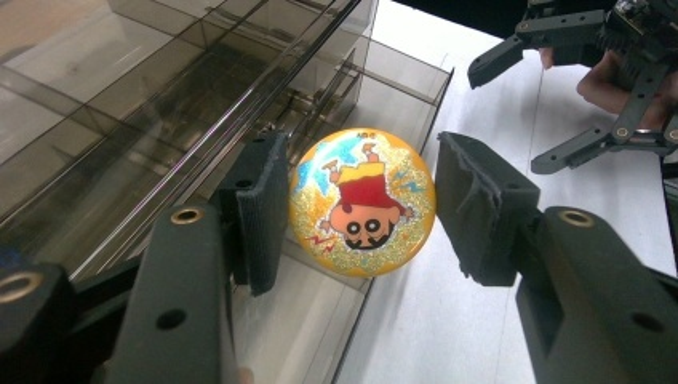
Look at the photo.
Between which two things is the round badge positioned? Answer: The round badge is positioned between the two jaws of the gripper.
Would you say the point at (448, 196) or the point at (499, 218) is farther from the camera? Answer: the point at (448, 196)
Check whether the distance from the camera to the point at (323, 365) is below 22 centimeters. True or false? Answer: true
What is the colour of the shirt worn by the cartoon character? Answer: The cartoon character's shirt is red.
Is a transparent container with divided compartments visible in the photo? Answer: Yes, a transparent container with divided compartments is visible.
